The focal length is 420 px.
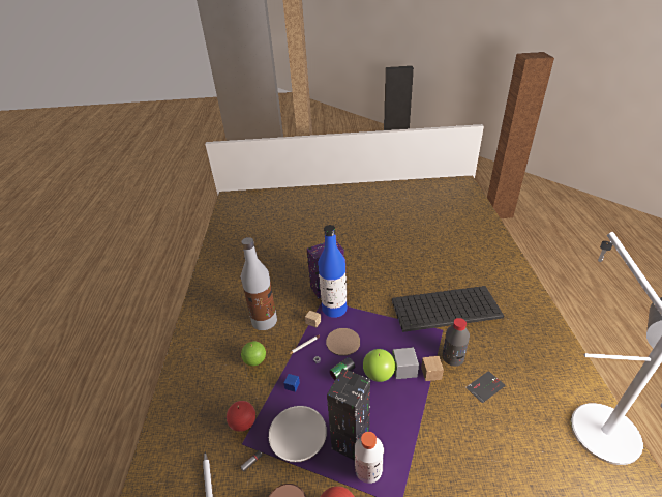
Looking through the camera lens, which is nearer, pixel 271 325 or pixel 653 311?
pixel 653 311

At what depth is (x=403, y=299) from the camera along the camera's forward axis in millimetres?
1294

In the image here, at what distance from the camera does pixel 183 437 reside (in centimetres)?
100.0

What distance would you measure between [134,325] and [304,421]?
4.939 ft

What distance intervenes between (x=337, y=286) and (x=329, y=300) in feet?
0.201

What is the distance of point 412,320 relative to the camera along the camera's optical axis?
1.230m

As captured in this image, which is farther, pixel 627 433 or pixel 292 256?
pixel 292 256

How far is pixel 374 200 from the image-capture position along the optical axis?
1786 mm

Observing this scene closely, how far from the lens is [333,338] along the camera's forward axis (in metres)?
1.206

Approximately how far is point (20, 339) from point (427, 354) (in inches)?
82.34

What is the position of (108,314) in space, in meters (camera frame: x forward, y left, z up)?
(2.253, 1.183, -0.349)

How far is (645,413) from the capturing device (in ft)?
5.492

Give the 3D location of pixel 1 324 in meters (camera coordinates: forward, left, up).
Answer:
(2.231, 1.731, -0.400)

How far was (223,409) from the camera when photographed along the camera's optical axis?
1053 mm

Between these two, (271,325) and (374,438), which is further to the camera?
(271,325)

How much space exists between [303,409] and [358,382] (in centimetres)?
23.4

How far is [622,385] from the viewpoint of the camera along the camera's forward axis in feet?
5.823
